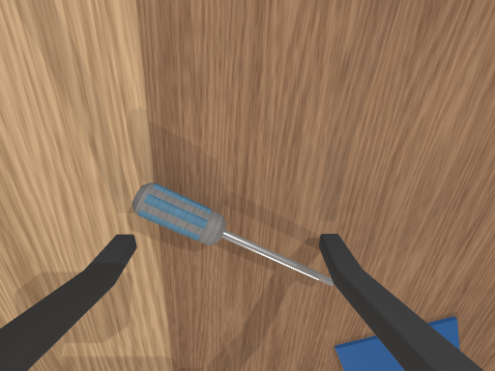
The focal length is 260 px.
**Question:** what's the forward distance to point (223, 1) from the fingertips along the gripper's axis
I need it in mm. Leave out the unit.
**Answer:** 6

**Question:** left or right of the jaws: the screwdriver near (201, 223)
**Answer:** left

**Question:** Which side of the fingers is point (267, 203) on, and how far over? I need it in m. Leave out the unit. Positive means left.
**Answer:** -0.021

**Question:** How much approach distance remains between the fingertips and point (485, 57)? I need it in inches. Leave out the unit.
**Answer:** 0.2

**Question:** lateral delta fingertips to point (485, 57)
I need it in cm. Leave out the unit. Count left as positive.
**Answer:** -10.9

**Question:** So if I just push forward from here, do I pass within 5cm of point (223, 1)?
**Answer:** no

